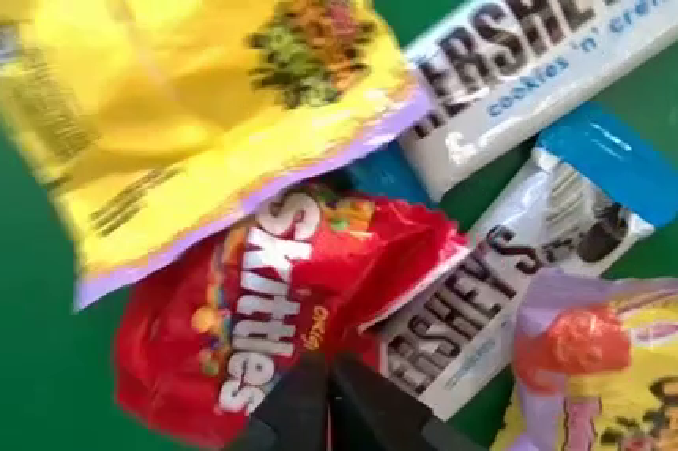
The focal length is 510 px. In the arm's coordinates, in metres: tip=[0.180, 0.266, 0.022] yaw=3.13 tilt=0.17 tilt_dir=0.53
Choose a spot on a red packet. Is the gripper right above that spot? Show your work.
Red packet: pixel (245, 333)
Where the gripper would land: (337, 323)
Offset right in the image ≈ -0.018 m
Offset up in the image ≈ 0.008 m
Image right, in the arm's axes = (cos(yaw), sin(yaw)) = (cos(3.13), sin(3.13)) = (-1.000, 0.012)
Image up, in the arm's axes = (-sin(yaw), cos(yaw)) = (-0.012, -1.000)
Move = offset right × image right + offset up × image up = -0.018 × (-1.000, 0.012) + 0.008 × (-0.012, -1.000) = (0.018, -0.008) m
Target = tip + move = (0.180, 0.266) + (0.018, -0.008) = (0.198, 0.258) m
Length of the move = √(0.018² + (-0.008)²) = 0.01970 m
Lined up (within 0.02 m)? 0.01970 < 0.02, so yes
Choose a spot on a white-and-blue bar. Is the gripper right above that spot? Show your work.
White-and-blue bar: pixel (558, 55)
Where the gripper would land: (337, 323)
Offset right in the image ≈ 0.038 m
Offset up in the image ≈ 0.061 m
Image right, in the arm's axes = (cos(yaw), sin(yaw)) = (cos(3.13), sin(3.13)) = (-1.000, 0.012)
Image up, in the arm's axes = (-sin(yaw), cos(yaw)) = (-0.012, -1.000)
Move = offset right × image right + offset up × image up = 0.038 × (-1.000, 0.012) + 0.061 × (-0.012, -1.000) = (-0.039, -0.061) m
Target = tip + move = (0.180, 0.266) + (-0.039, -0.061) = (0.141, 0.205) m
Length of the move = √((-0.039)² + (-0.061)²) = 0.072 m
Lined up (within 0.02 m)? 0.072 ≥ 0.02, so no
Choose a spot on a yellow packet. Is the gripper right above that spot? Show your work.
Yellow packet: pixel (182, 117)
Where the gripper would land: (337, 323)
Offset right in the image ≈ -0.034 m
Offset up in the image ≈ 0.050 m
Image right, in the arm's axes = (cos(yaw), sin(yaw)) = (cos(3.13), sin(3.13)) = (-1.000, 0.012)
Image up, in the arm's axes = (-sin(yaw), cos(yaw)) = (-0.012, -1.000)
Move = offset right × image right + offset up × image up = -0.034 × (-1.000, 0.012) + 0.050 × (-0.012, -1.000) = (0.033, -0.050) m
Target = tip + move = (0.180, 0.266) + (0.033, -0.050) = (0.213, 0.216) m
Length of the move = √(0.033² + (-0.050)²) = 0.060 m
Lined up (within 0.02 m)? 0.060 ≥ 0.02, so no
